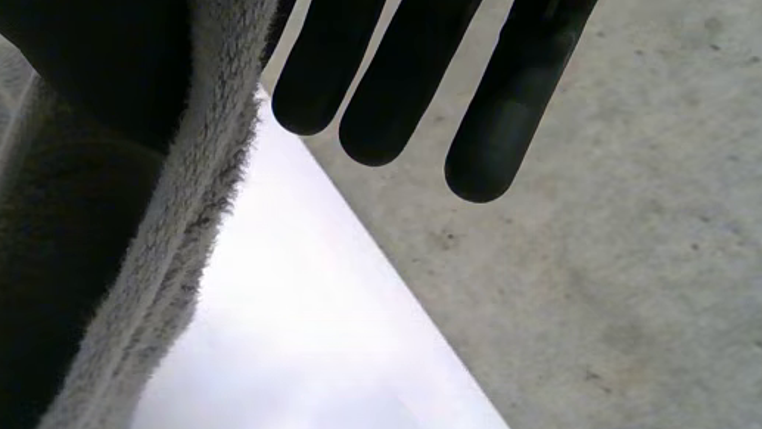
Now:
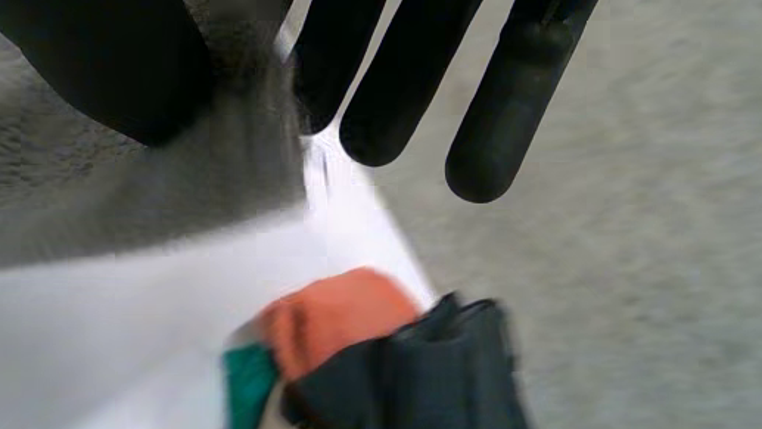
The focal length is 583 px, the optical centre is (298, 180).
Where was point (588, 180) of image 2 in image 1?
[759, 372]
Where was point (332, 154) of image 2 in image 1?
[435, 361]
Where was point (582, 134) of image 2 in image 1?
[737, 317]
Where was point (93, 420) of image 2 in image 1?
out of view
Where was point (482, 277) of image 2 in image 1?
out of view
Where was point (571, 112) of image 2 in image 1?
[716, 292]
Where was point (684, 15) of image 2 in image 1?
out of view
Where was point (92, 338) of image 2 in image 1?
out of view
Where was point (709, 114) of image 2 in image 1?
out of view
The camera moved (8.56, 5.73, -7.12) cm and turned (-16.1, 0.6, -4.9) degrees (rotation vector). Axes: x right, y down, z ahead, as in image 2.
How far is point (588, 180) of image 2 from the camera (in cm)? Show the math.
Match in image 1: (759, 372)
Lens distortion: small
Without the rotation = (759, 372) rotated by (16.1, -0.6, 4.9) degrees = (713, 236)
Shift in x = 713 - 588 = 125 px
Pixels from centre = 713 - 298 = 415 px
Depth = (focal length × move right - pixels from centre × move ahead) / shift = (583 × 8.56 - 415 × (-7.12)) / 125 = (4990.48 - (-2954.8)) / 125 = 7945.28 / 125 = 63.6 cm
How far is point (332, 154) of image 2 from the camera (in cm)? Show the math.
Match in image 1: (435, 361)
Lens distortion: small
Without the rotation = (435, 361) rotated by (16.1, -0.6, 4.9) degrees = (414, 202)
Shift in x = 414 - 332 = 82 px
Pixels from centre = 414 - 298 = 116 px
Depth = (focal length × move right - pixels from centre × move ahead) / shift = (583 × 8.56 - 116 × (-7.12)) / 82 = (4990.48 - (-825.92)) / 82 = 5816.4 / 82 = 70.9 cm
